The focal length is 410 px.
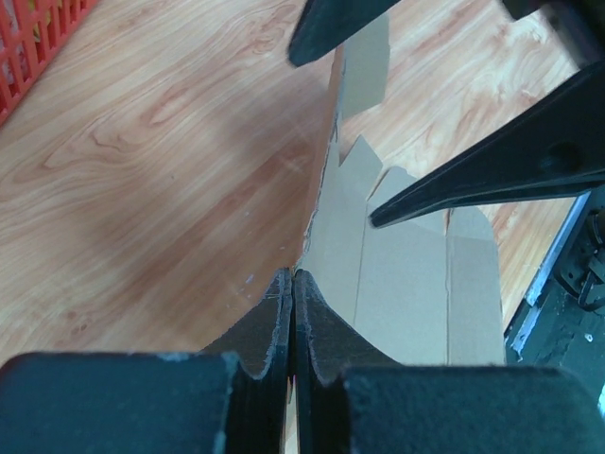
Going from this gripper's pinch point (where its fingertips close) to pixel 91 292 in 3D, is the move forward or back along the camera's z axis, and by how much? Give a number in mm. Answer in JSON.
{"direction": "forward", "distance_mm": 127}

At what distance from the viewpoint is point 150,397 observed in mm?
31

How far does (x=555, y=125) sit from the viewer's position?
95 mm

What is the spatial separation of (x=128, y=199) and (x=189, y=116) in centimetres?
8.9

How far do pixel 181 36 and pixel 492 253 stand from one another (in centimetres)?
36.2

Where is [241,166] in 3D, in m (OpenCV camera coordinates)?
(-0.052, -0.051, 0.345)

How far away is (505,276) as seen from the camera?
1.358 feet

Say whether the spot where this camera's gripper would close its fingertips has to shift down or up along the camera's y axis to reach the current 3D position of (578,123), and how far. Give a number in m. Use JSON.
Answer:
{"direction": "up", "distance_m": 0.042}

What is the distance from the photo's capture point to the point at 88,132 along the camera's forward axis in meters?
0.31

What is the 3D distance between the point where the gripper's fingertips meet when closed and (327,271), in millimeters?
197

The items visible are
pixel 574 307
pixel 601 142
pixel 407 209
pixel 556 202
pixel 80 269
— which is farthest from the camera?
pixel 556 202

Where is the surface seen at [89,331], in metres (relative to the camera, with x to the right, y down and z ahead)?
(-0.143, 0.070, 0.269)

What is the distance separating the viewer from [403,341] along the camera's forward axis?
348 mm

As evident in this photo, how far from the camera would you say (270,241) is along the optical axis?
0.34 metres

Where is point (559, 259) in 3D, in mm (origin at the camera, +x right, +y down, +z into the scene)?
(278, 35, 442)

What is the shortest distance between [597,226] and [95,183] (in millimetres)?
513

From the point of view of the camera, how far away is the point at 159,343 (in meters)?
0.28

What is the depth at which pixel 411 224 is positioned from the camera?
388mm

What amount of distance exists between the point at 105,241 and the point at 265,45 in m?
0.24

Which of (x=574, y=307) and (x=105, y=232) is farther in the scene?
(x=574, y=307)

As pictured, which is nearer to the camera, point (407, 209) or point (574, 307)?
point (407, 209)

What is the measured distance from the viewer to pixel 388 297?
1.169 feet

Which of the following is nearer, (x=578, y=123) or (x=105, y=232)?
(x=578, y=123)

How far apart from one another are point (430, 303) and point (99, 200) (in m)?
0.29

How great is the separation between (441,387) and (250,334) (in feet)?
0.20

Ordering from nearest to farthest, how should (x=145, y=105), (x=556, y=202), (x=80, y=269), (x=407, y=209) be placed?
(x=407, y=209) → (x=80, y=269) → (x=145, y=105) → (x=556, y=202)

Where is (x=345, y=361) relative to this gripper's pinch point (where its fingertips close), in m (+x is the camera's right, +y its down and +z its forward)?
(0.011, 0.005, -0.076)
